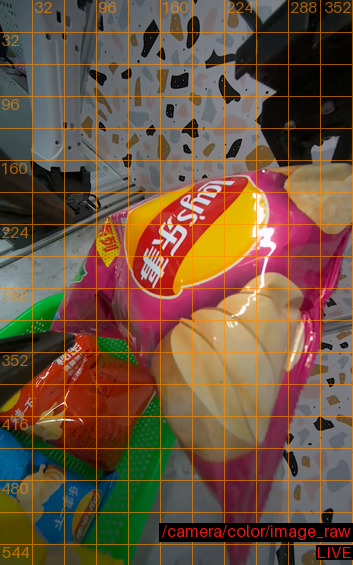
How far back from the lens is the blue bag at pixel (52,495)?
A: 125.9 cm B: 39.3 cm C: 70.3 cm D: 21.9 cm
D
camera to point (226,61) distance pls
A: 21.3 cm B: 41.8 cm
B
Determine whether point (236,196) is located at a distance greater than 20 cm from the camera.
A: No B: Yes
A
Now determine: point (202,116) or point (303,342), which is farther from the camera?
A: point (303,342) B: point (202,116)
B
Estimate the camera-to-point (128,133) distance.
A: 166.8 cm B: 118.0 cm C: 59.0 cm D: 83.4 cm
C
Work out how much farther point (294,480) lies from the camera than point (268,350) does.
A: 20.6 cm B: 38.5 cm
B
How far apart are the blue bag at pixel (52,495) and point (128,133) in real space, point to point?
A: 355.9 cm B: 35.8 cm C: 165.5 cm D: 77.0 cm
D
